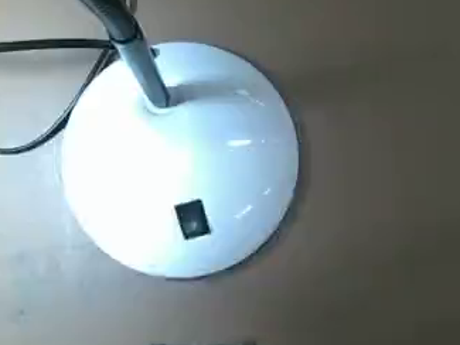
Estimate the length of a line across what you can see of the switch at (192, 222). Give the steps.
Physical span ≈ 2.0 cm
Edge pixels: (187, 203), (197, 237)
Apparent span = √((197 − 187)² + (237 − 203)²) = 35 px
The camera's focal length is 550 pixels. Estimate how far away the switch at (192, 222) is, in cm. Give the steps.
Distance = focal length × physical span / apparent span = 550 × 2.0 / 35 = 31.4 cm
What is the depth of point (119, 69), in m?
0.323
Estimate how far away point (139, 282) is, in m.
0.329
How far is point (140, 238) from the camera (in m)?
0.319
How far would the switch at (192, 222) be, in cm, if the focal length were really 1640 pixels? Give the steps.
Distance = focal length × physical span / apparent span = 1640 × 2.0 / 35 = 93.7 cm
